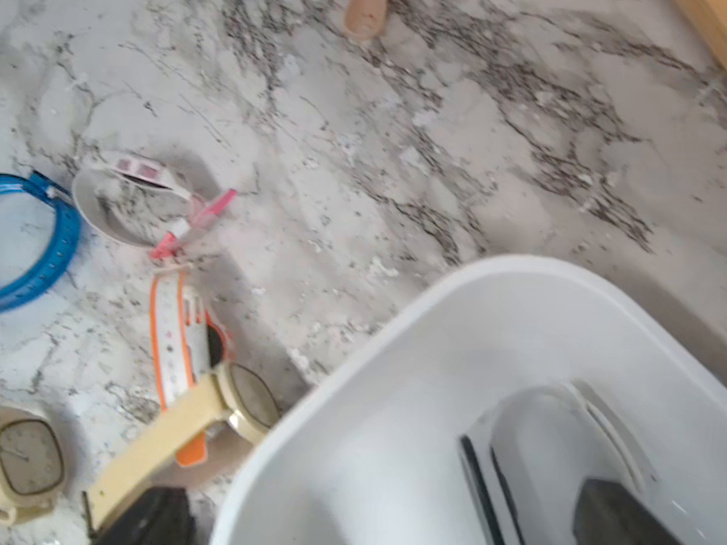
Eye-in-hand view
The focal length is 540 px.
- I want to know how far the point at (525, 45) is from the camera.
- approximately 0.296 meters
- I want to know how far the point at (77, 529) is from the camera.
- approximately 0.232 meters
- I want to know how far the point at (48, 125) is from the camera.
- approximately 0.295 meters
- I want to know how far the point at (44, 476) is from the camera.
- approximately 0.228 meters
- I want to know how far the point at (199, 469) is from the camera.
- approximately 0.215 meters
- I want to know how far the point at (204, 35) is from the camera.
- approximately 0.309 meters
